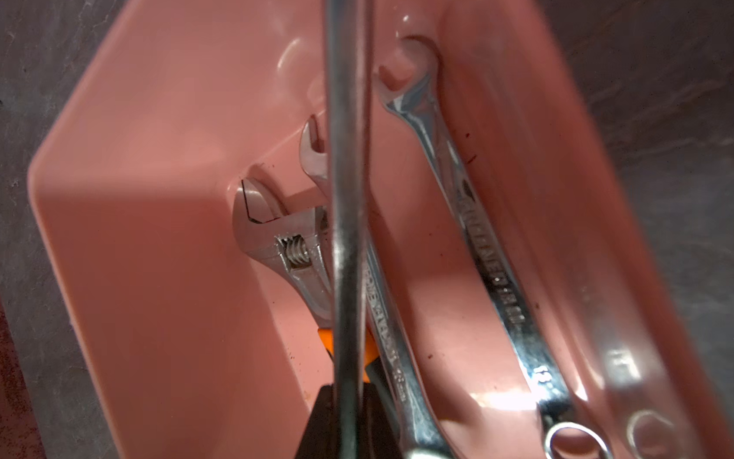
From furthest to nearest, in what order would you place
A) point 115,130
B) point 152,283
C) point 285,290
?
point 285,290 > point 152,283 > point 115,130

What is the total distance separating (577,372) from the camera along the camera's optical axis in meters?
0.118

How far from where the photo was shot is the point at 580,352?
117 mm

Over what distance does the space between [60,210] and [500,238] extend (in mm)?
175

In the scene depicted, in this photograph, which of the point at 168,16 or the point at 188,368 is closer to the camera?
the point at 168,16

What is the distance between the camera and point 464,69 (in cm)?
12.0

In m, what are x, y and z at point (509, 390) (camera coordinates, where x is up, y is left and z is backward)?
(-0.064, -0.060, -0.127)

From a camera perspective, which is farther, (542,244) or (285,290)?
(285,290)

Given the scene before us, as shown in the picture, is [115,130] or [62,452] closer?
[115,130]

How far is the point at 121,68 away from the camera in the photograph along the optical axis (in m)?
0.085

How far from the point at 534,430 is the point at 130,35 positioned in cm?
19.4

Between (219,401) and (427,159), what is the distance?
0.141m

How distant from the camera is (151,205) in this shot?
13.3 cm

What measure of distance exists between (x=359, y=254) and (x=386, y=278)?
83mm

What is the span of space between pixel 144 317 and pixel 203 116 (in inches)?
3.28

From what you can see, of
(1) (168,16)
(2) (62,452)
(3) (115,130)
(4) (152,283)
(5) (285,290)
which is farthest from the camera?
(2) (62,452)

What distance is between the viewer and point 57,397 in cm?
32.5

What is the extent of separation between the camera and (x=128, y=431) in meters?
0.100

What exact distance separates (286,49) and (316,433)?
0.117 metres

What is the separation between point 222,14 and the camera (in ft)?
0.284

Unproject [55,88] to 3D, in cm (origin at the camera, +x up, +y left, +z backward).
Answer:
(11.8, 28.0, -24.3)

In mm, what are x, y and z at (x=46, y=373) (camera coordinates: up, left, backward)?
(-168, 402, -332)

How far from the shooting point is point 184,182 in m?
0.144
